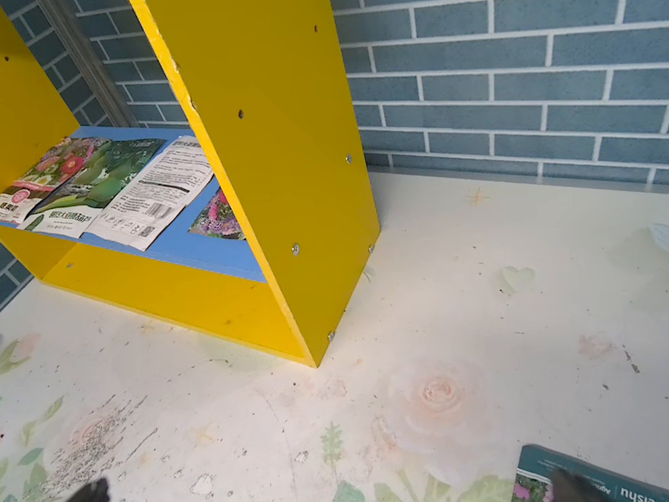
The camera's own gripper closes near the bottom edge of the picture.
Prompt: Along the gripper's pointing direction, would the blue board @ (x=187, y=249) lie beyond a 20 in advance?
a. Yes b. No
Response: b

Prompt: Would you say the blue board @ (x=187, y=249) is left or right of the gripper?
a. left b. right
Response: a

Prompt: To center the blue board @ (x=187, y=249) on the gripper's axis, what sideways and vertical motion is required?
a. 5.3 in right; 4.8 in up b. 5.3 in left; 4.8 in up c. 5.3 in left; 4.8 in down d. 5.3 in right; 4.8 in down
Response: c

